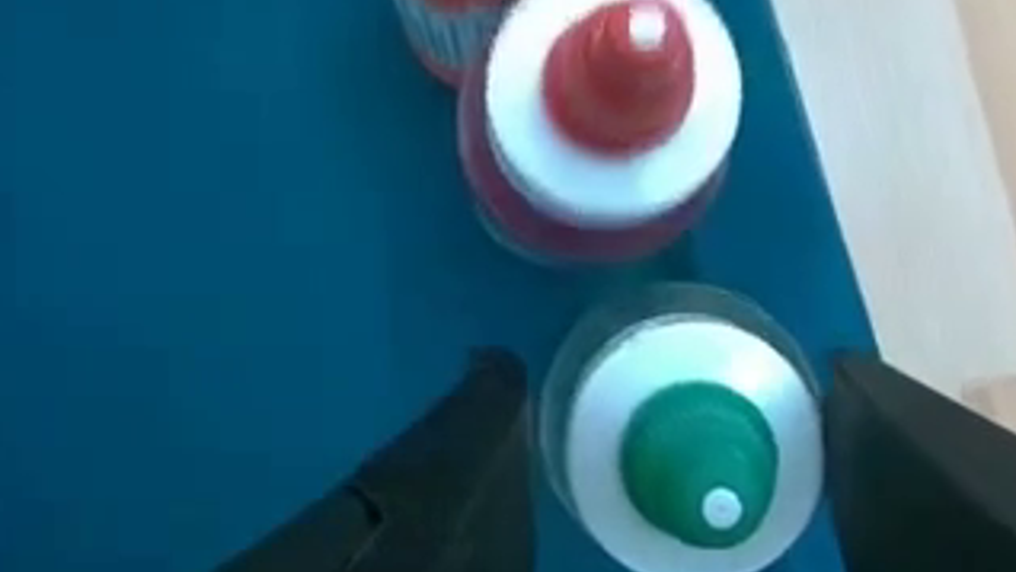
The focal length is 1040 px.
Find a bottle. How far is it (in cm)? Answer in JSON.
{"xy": [682, 397], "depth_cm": 9.7}
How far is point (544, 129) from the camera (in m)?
0.107
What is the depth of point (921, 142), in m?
0.213
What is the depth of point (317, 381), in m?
0.202
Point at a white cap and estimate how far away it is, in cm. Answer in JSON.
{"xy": [602, 190], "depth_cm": 10.8}
